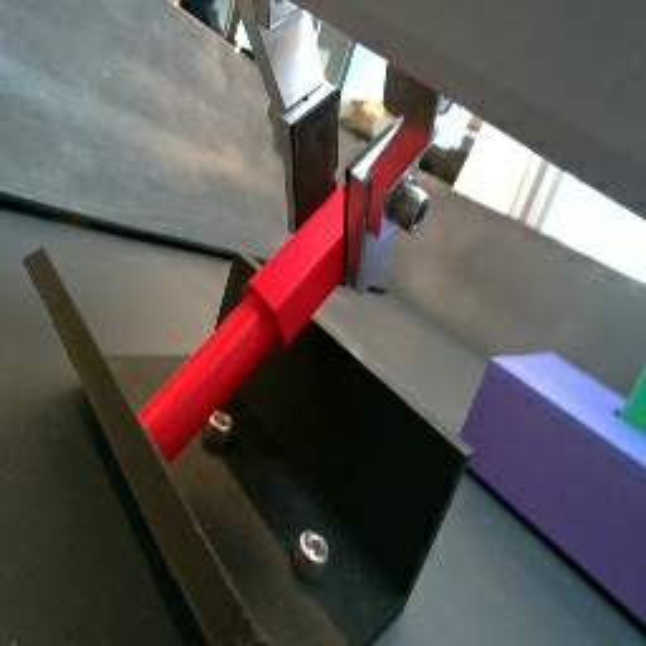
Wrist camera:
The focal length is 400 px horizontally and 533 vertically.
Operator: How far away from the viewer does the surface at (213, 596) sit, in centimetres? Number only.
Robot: 6.2
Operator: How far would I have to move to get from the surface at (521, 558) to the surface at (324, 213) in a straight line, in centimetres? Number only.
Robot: 15.6
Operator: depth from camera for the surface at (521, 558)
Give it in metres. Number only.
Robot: 0.188
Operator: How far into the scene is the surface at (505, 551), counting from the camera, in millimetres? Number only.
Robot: 187
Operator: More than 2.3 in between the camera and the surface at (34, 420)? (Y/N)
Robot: Y
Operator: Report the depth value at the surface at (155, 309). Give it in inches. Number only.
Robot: 8.9
